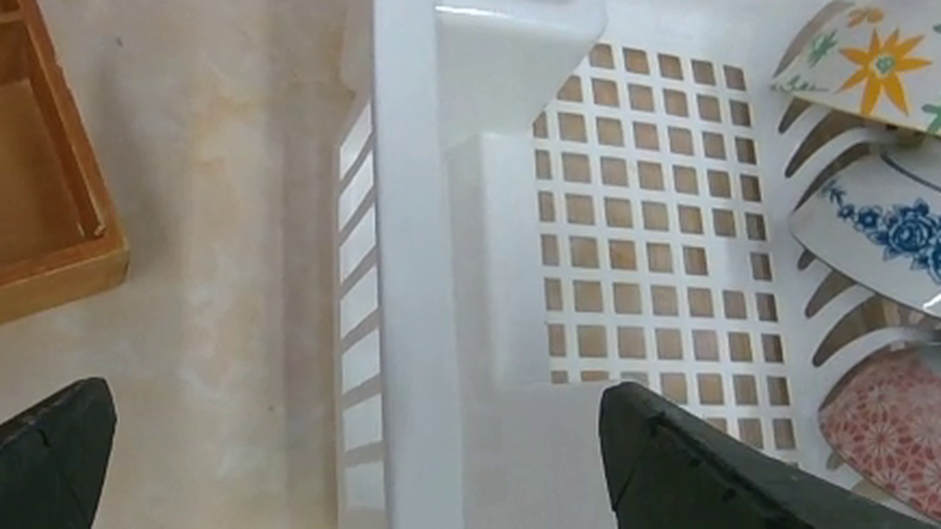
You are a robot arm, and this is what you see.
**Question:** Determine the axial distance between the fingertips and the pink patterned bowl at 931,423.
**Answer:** 9.3 centimetres in the pointing direction.

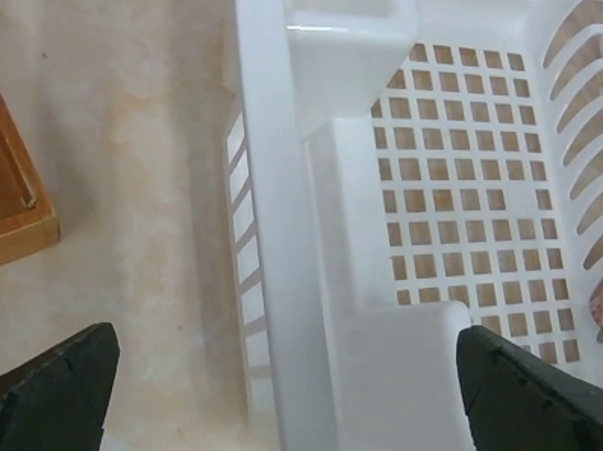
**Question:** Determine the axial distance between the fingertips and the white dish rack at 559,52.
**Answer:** 29.3 centimetres in the pointing direction.

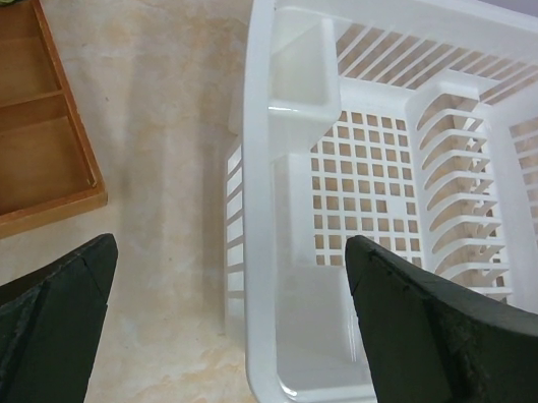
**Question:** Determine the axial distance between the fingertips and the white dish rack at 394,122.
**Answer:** 27.7 centimetres in the pointing direction.

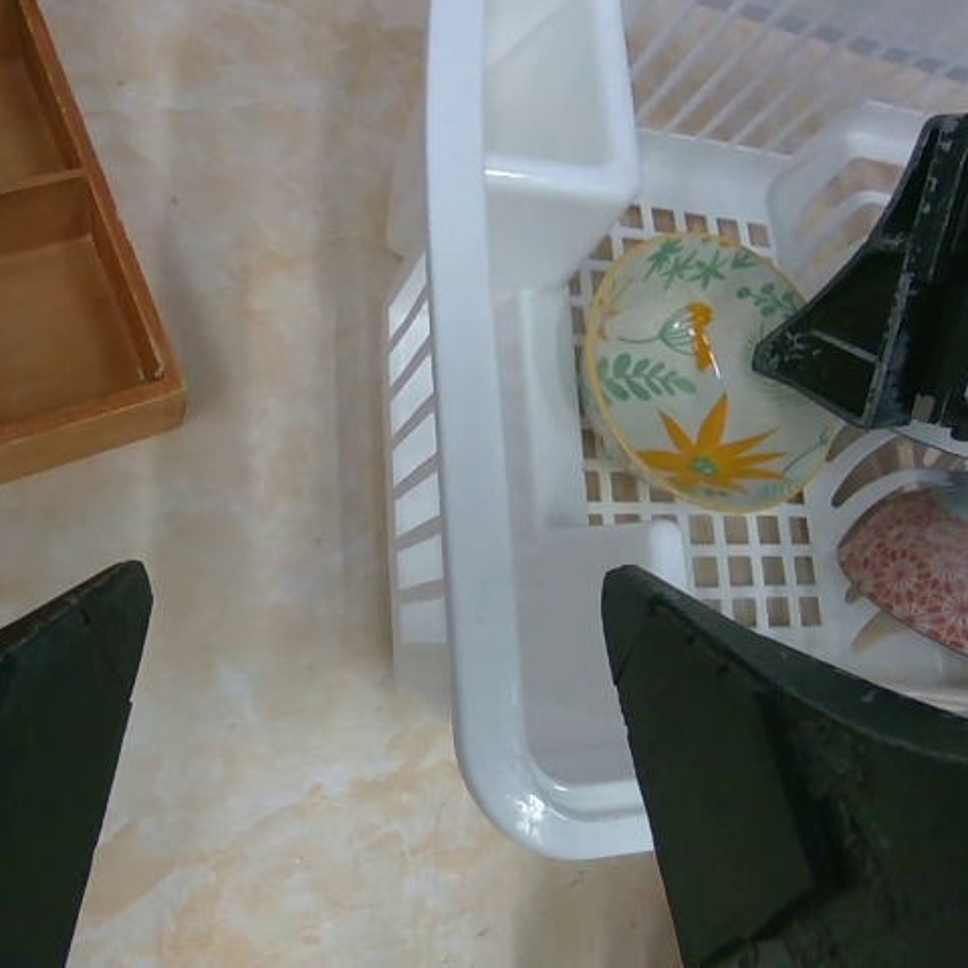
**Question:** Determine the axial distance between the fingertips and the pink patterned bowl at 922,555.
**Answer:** 10.8 centimetres in the pointing direction.

